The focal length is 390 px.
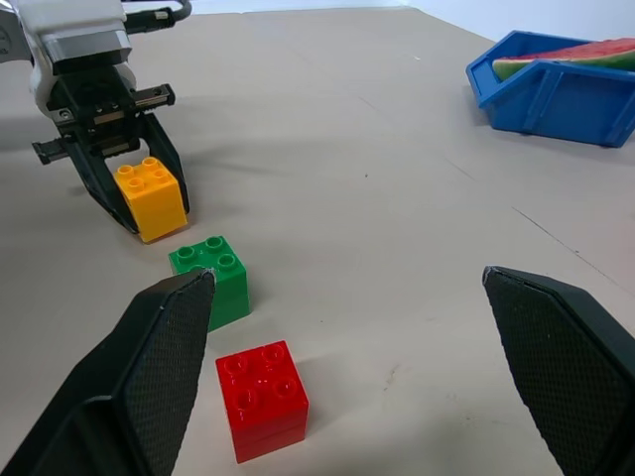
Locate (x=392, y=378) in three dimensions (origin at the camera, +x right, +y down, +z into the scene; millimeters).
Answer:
(37, 68, 189)

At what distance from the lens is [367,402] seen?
179 mm

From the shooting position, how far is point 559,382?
0.235 ft

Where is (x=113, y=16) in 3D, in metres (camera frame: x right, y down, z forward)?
(-0.104, -0.114, 0.202)

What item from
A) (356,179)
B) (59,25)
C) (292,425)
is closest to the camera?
(292,425)

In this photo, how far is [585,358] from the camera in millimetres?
65

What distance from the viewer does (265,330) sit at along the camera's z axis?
20.6cm

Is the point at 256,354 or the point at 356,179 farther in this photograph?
the point at 356,179

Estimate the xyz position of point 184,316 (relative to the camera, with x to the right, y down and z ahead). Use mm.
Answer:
(-26, 16, 79)

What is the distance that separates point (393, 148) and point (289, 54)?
271 millimetres

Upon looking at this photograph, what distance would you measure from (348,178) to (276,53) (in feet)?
1.031

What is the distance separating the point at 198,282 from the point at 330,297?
14.4 cm

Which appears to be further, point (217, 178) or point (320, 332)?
point (217, 178)

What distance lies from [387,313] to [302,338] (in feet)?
0.165

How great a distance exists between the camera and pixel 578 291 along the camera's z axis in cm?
7.6

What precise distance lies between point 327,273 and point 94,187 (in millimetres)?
150

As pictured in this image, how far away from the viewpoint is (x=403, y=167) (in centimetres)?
34.3

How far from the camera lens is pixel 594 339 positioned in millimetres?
64

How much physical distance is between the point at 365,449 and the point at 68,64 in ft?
0.781

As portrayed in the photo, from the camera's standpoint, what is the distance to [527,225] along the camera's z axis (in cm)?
29.4

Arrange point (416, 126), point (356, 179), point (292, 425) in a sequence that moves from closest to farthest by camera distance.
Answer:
point (292, 425) → point (356, 179) → point (416, 126)

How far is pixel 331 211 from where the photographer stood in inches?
11.21

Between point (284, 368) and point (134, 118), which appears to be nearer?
point (284, 368)
